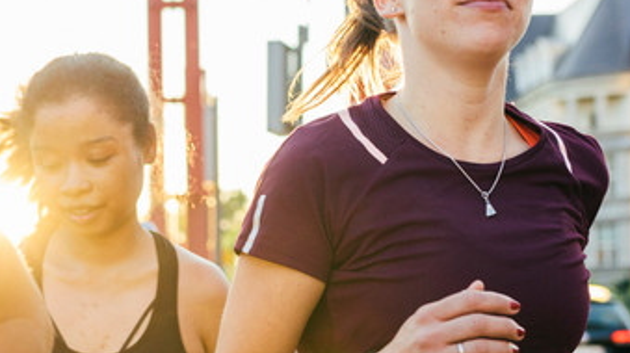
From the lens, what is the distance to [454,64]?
209 centimetres

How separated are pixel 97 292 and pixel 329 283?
819 millimetres

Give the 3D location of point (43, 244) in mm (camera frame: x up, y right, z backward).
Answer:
(-168, -675, -2781)

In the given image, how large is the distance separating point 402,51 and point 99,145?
0.80 m

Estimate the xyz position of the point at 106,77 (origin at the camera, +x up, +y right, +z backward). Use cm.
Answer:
(24, -50, -273)

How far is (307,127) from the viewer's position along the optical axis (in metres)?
2.05

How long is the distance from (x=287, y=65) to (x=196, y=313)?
5.23m

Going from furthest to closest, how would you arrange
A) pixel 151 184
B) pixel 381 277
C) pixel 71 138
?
pixel 151 184, pixel 71 138, pixel 381 277

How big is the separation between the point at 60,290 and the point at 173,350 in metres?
0.31

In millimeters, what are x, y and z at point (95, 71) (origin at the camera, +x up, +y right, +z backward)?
(256, -531, -2731)

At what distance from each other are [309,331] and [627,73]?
55.1 meters

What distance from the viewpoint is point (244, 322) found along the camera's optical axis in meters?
1.94

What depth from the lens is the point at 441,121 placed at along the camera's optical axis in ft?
6.87

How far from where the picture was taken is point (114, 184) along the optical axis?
8.61ft

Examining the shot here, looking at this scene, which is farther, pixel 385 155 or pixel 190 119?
pixel 190 119

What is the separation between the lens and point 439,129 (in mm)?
2085

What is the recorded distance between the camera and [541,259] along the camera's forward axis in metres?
1.98

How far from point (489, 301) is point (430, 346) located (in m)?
0.11

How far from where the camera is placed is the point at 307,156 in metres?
1.96

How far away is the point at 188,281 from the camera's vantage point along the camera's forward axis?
2636mm

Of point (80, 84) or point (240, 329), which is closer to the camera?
point (240, 329)

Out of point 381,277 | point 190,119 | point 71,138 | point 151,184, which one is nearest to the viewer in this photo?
point 381,277

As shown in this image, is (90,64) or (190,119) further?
(190,119)
